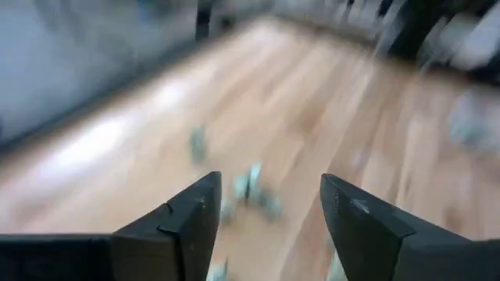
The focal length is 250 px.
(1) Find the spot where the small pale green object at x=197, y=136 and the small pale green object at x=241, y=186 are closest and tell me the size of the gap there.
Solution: 4.9 cm
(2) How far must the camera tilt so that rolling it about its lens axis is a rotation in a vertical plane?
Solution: 46°
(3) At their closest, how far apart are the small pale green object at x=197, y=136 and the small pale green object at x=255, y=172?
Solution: 5.9 cm
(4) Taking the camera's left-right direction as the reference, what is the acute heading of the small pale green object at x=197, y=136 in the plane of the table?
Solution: 83°
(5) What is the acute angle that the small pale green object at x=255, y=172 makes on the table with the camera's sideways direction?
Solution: 80°
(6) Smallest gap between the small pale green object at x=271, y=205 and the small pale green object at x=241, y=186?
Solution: 1.4 cm
